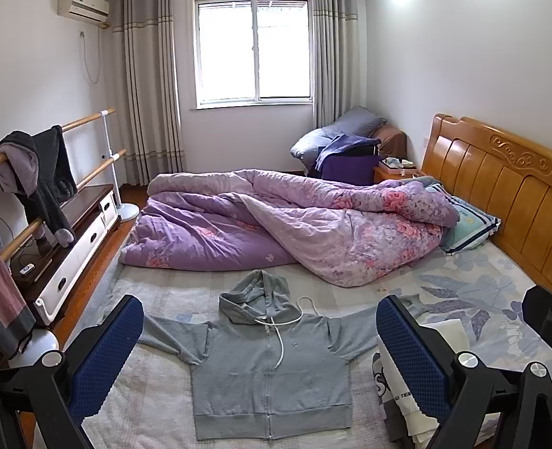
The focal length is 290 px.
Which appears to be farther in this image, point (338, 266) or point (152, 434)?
point (338, 266)

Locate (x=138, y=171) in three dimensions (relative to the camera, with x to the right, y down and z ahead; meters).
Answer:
(-1.718, -0.656, 3.355)

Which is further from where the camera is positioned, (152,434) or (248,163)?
(248,163)

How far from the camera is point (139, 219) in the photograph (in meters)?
1.434

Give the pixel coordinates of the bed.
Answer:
(145, 438)

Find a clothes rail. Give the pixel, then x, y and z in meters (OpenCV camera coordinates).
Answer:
(22, 237), at (-1.415, 0.088, 1.186)

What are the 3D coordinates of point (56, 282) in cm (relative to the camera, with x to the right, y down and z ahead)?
(-139.5, 38.9, 145.9)

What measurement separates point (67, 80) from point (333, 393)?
306.8 centimetres

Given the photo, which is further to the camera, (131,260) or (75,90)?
(75,90)

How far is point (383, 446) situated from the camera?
571 millimetres

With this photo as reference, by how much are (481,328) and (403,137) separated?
2.133 m

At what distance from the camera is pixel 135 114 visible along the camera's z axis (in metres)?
3.002

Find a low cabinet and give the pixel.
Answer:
(78,237)

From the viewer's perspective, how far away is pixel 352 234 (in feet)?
4.236

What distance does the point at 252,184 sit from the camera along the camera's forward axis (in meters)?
1.793

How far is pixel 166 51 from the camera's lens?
2.731m

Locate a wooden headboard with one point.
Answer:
(537, 204)

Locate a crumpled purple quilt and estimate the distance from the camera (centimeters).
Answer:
[288, 223], 130.0 centimeters

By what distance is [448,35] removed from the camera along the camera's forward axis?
157.5 cm

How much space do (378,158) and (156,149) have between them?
253.8 centimetres

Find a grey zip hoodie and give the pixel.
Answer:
[269,371]

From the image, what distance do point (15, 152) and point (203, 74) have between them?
253.4 cm

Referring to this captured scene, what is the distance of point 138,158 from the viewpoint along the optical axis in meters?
3.282
